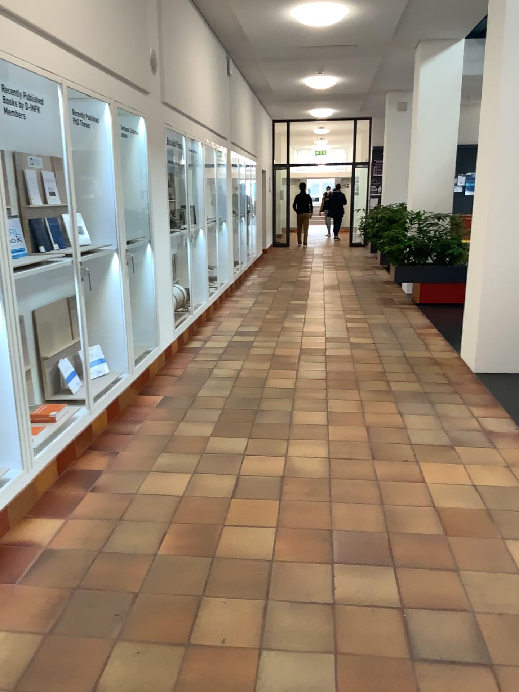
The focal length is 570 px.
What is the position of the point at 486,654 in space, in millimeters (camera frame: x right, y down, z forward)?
(763, 1056, 1920)

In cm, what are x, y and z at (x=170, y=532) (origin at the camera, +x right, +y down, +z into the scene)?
(-40, 89, 264)

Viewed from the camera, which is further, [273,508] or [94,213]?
[94,213]

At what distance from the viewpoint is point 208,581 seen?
230 centimetres

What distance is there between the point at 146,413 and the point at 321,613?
229 cm

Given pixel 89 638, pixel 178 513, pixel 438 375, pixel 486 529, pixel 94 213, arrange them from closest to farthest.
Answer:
pixel 89 638, pixel 486 529, pixel 178 513, pixel 94 213, pixel 438 375

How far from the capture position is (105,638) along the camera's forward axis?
6.60 feet

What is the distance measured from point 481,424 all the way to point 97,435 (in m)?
2.51

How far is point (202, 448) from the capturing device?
3.54 m

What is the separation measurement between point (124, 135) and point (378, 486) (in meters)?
3.28

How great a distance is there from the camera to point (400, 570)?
2.34 metres

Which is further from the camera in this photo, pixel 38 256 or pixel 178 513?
pixel 38 256

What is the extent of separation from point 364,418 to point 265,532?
153 cm

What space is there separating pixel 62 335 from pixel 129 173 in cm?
158

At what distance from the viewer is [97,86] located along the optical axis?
11.8 ft

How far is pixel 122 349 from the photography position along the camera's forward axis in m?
4.49

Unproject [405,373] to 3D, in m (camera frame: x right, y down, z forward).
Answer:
(1.25, 0.30, 4.89)

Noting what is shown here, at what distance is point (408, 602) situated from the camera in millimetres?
2156

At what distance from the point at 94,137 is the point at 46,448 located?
2.18 meters

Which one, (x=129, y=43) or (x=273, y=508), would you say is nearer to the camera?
(x=273, y=508)

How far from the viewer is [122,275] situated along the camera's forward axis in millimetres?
4461

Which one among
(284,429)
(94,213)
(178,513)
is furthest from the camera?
(94,213)

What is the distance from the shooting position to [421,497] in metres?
2.90
